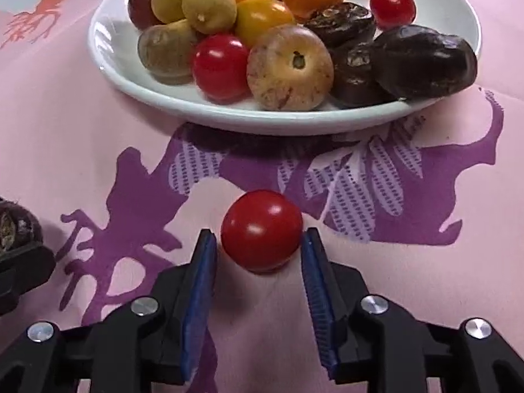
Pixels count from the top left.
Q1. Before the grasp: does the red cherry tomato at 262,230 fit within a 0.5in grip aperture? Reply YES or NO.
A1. NO

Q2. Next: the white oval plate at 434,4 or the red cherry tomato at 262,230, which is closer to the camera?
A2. red cherry tomato

